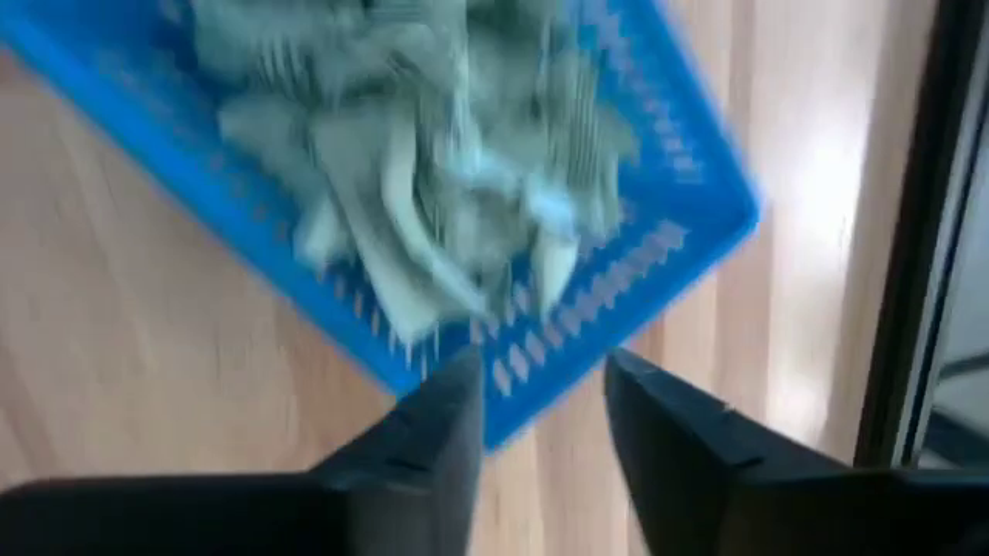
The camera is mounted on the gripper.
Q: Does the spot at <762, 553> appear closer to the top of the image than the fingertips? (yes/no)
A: No.
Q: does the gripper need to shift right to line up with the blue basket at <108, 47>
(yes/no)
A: No
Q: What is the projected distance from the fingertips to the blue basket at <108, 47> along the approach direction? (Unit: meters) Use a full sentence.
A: Ignoring sideways offset, the blue basket at <108, 47> is ahead of the fingertips along the gripper's pointing direction by 0.026m.
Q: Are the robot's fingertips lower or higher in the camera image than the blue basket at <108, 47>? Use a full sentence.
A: The robot's fingertips are lower in the camera image.
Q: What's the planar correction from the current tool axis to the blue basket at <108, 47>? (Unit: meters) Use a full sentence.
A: To line the gripper up with the blue basket at <108, 47> in its own frame, it should move 0.099m to the left and 0.065m up.
